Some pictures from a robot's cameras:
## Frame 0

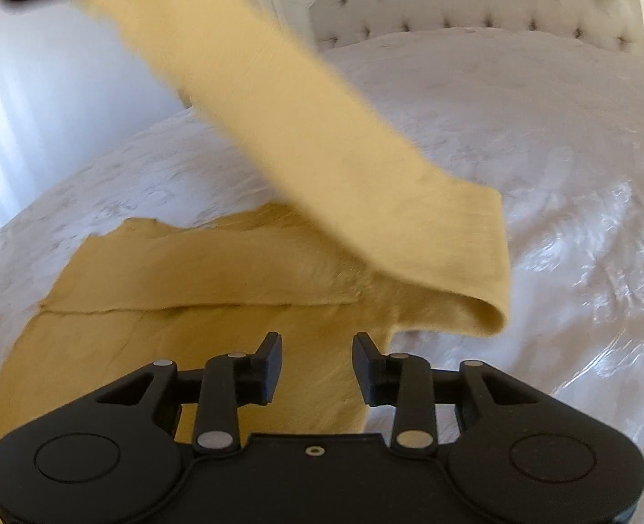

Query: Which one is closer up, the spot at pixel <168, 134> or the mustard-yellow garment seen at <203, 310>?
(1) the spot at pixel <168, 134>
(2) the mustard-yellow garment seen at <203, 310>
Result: (2) the mustard-yellow garment seen at <203, 310>
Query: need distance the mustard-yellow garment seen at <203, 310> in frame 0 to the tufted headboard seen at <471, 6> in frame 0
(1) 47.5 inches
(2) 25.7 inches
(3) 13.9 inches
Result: (1) 47.5 inches
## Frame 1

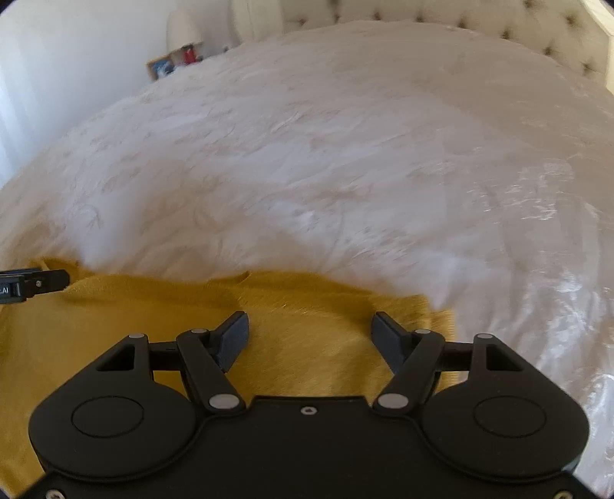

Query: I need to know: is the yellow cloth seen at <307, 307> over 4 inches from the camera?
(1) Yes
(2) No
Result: (1) Yes
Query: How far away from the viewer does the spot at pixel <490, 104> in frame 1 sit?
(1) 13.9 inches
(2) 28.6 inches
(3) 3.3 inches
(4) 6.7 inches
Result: (1) 13.9 inches
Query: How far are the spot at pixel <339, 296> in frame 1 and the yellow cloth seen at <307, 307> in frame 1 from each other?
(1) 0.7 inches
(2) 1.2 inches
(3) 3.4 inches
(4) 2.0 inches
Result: (1) 0.7 inches
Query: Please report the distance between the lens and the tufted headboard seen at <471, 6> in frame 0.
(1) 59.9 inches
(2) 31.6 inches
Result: (2) 31.6 inches
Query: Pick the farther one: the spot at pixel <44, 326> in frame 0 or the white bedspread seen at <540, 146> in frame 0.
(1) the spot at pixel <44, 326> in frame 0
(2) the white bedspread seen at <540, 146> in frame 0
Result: (2) the white bedspread seen at <540, 146> in frame 0
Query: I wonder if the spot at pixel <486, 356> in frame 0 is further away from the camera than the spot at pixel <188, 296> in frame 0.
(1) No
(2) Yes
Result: (1) No
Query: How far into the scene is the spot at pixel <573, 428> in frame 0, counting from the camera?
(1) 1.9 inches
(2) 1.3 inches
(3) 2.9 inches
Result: (1) 1.9 inches
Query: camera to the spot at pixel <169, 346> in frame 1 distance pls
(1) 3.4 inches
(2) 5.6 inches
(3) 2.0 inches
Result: (1) 3.4 inches
